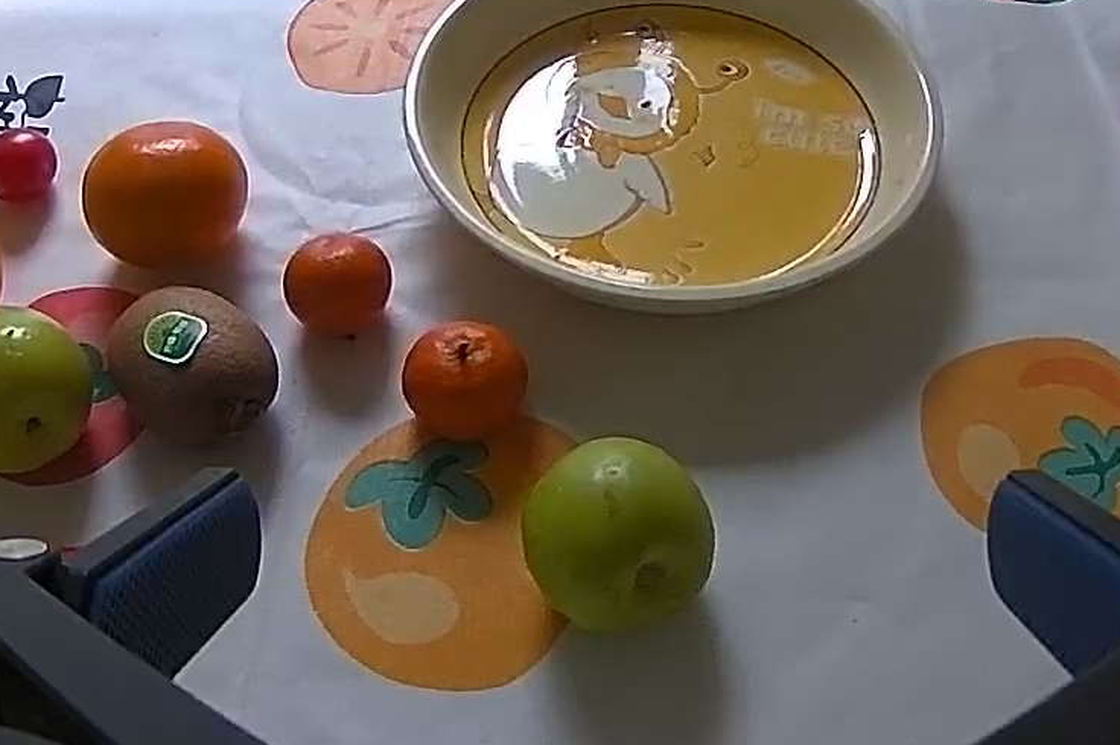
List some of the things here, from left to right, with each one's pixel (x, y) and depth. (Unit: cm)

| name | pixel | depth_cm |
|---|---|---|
| orange fruit | [162, 195] | 37.1 |
| brown kiwi | [190, 365] | 32.9 |
| orange fruit | [337, 283] | 36.5 |
| orange fruit | [413, 564] | 32.5 |
| orange fruit | [464, 380] | 34.0 |
| green apple | [617, 534] | 28.7 |

